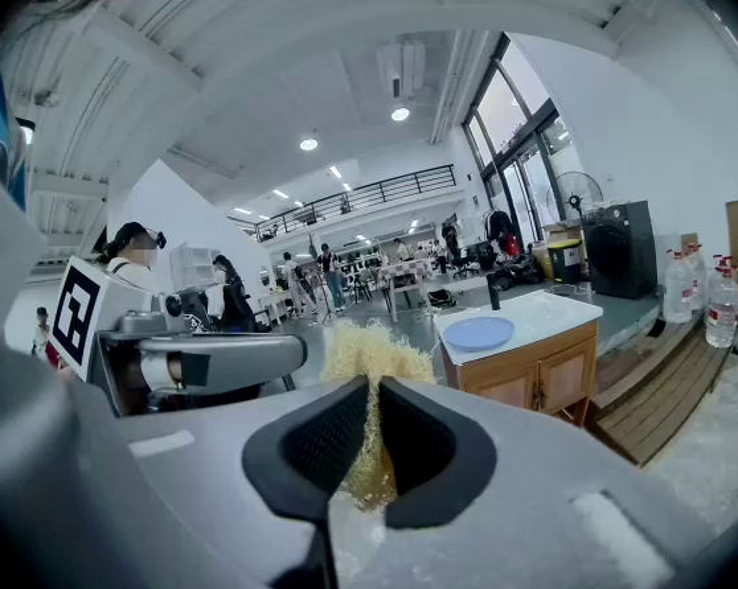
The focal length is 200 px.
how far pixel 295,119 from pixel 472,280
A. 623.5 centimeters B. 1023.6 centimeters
A
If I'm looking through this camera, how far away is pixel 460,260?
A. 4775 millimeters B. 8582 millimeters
A
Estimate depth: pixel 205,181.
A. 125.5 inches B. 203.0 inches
B
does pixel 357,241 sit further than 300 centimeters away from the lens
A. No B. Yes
B
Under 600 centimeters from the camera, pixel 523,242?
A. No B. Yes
B
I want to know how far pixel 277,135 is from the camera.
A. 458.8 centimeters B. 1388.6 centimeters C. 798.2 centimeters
A
